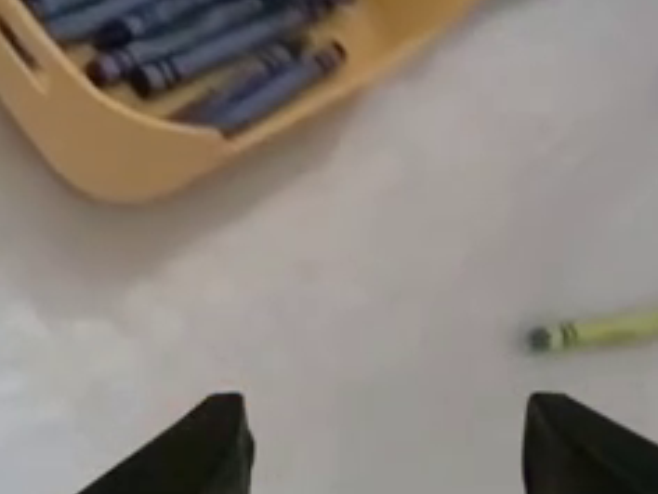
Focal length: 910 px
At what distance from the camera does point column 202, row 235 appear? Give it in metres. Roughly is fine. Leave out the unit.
0.27
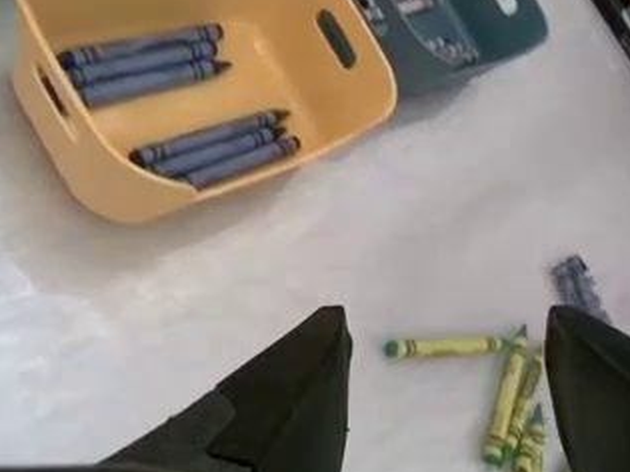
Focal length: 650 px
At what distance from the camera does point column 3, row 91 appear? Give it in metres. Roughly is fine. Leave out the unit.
0.27
